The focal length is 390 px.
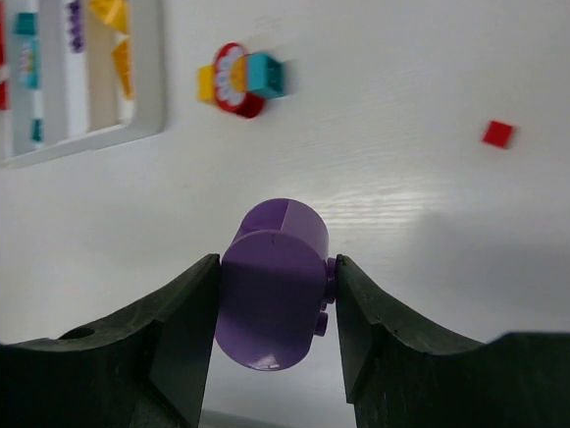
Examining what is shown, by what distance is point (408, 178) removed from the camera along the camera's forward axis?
0.302m

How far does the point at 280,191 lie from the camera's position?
36.0 cm

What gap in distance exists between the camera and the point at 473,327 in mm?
279

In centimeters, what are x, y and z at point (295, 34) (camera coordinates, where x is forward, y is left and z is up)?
(35.2, -1.0, 16.4)

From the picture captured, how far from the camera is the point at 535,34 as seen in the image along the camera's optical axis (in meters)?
0.261

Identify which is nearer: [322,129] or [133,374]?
[133,374]

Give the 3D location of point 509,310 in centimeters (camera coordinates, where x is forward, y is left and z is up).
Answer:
(26.7, -15.9, -6.9)

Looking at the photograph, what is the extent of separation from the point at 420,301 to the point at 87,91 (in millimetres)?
412

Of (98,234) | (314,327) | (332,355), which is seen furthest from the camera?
(98,234)

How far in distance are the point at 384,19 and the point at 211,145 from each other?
201mm

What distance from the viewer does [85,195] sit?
501 millimetres

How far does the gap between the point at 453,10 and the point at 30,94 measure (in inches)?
22.13

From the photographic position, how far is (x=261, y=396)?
0.369 m

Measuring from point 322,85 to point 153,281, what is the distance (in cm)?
28.2

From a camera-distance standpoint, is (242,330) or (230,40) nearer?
(242,330)

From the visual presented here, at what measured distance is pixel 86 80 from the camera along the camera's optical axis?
43.7 cm

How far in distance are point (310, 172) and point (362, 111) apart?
6.8 cm

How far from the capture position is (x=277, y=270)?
0.445 feet

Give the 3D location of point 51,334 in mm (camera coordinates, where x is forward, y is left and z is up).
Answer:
(540, 328, -169)

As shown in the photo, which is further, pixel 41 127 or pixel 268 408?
pixel 41 127

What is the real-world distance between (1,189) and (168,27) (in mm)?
399

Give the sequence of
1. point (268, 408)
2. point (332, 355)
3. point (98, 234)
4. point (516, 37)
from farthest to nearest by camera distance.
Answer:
1. point (98, 234)
2. point (268, 408)
3. point (332, 355)
4. point (516, 37)

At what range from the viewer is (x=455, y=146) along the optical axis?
0.936ft
